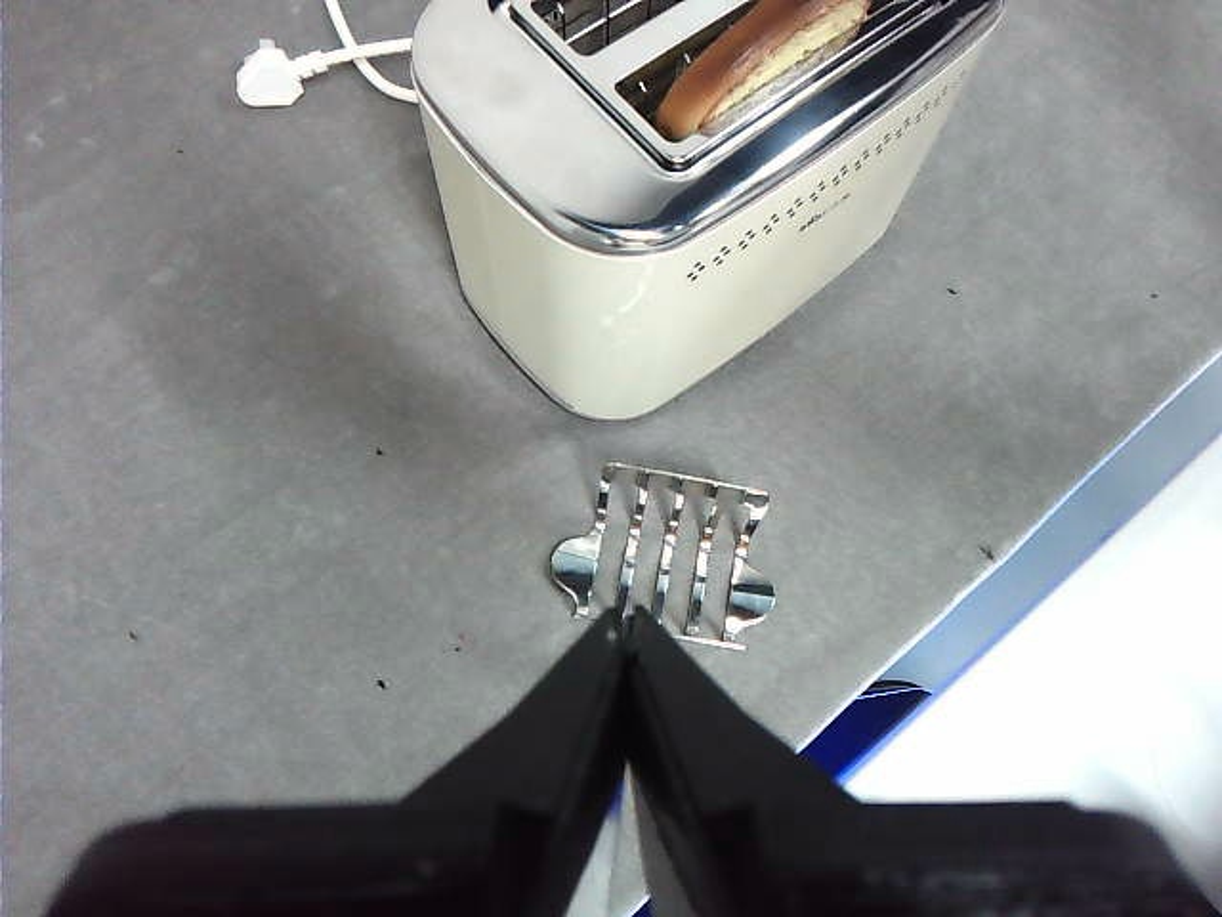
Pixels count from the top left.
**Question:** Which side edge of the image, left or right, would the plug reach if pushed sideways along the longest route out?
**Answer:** right

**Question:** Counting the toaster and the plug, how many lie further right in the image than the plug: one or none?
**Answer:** one

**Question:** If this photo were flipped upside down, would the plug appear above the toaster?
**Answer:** no

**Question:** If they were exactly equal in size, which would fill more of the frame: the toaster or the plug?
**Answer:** the toaster

